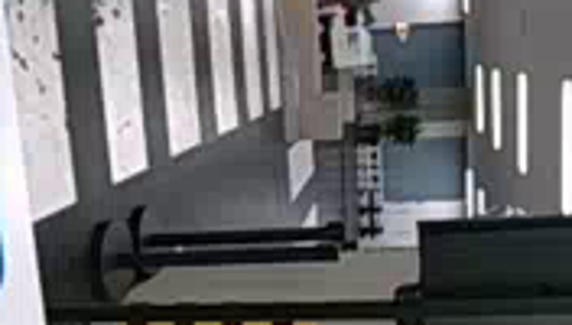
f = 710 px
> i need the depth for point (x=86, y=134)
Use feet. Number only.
8.5
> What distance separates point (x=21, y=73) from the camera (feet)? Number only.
7.0
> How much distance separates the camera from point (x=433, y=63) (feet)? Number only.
37.8
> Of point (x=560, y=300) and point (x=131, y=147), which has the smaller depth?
point (x=560, y=300)
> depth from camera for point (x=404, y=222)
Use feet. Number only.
38.4
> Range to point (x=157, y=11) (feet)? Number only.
11.1
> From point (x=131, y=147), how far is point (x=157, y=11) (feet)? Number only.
2.5
